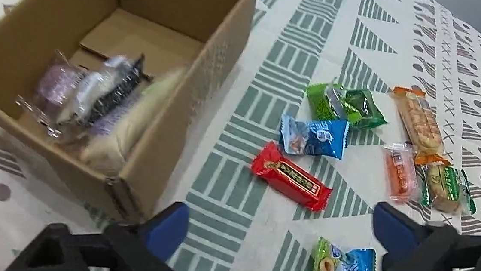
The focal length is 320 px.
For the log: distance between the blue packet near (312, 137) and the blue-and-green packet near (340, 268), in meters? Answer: 0.108 m
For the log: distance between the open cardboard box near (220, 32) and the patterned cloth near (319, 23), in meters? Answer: 0.236 m
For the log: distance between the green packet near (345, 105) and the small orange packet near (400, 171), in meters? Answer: 0.083 m
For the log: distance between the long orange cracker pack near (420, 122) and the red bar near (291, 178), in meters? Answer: 0.171 m
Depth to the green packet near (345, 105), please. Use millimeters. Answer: 292 mm
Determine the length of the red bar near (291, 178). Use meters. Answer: 0.068 m
